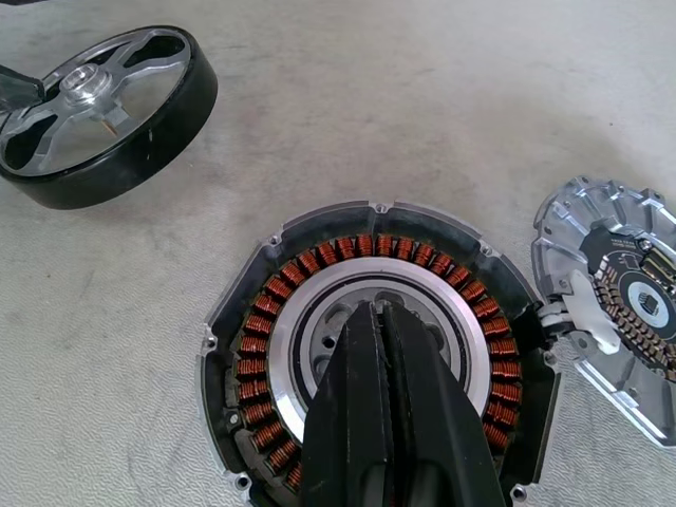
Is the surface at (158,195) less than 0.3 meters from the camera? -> Yes
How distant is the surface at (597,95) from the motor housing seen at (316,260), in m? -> About 0.18 meters.
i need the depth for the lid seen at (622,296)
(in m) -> 0.13 meters from the camera.
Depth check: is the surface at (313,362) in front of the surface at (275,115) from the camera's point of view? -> Yes
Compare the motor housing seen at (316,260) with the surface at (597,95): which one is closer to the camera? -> Going with the motor housing seen at (316,260).
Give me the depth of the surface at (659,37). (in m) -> I'd estimate 0.23 meters.
